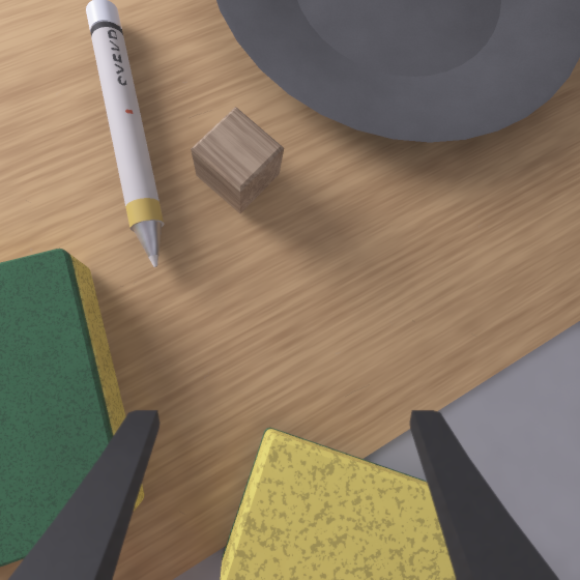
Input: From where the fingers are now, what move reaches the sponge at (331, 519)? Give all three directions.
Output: 1.8 cm to the right / 7.7 cm down / 2.2 cm forward
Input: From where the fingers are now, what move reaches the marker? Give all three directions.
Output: 7.5 cm to the left / 5.1 cm up / 13.5 cm forward
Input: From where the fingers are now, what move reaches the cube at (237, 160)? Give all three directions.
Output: 2.1 cm to the left / 4.0 cm up / 11.4 cm forward
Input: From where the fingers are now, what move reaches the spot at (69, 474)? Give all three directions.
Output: 7.9 cm to the left / 5.2 cm down / 2.4 cm forward
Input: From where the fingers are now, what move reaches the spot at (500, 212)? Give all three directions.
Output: 11.5 cm to the right / 0.6 cm up / 14.2 cm forward
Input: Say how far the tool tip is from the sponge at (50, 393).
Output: 10.3 cm
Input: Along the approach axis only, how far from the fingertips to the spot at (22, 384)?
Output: 4.4 cm
